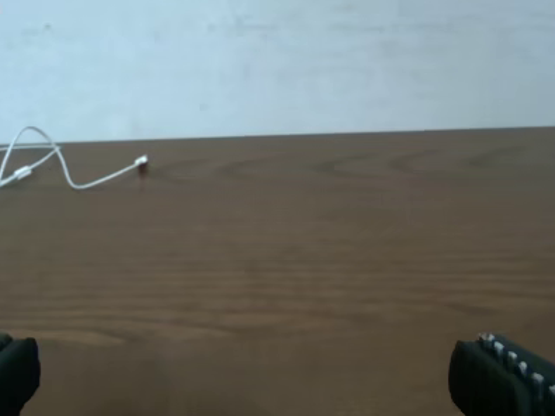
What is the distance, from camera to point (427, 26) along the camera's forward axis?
0.580m

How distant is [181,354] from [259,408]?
2.54 inches

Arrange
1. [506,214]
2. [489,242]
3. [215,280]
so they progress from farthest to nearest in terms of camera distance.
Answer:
[506,214]
[489,242]
[215,280]

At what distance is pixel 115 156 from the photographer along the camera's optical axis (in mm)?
547

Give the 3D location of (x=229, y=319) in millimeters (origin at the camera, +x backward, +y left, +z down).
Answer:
(-332, 35, 81)

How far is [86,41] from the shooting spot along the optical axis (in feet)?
1.695

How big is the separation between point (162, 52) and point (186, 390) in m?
0.405

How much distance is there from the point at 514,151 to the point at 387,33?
0.760 ft

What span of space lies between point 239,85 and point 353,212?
0.759 feet

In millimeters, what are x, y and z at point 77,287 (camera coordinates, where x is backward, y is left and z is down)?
(-350, 158, 63)

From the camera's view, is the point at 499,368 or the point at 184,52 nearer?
the point at 499,368

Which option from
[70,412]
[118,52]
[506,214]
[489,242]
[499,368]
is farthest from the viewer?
[118,52]

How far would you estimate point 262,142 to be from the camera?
0.605 meters

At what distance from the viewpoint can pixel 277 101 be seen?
59.7 cm

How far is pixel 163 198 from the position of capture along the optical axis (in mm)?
469

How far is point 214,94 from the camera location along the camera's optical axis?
57.7cm

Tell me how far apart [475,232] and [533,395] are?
1.328 feet

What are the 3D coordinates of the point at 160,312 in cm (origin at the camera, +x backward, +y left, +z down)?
(-33.4, 8.7, 7.8)

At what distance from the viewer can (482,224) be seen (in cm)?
46.2

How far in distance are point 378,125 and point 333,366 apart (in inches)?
16.30

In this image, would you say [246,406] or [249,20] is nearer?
[246,406]

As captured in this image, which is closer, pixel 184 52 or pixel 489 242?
pixel 489 242

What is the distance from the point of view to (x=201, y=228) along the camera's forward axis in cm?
42.8
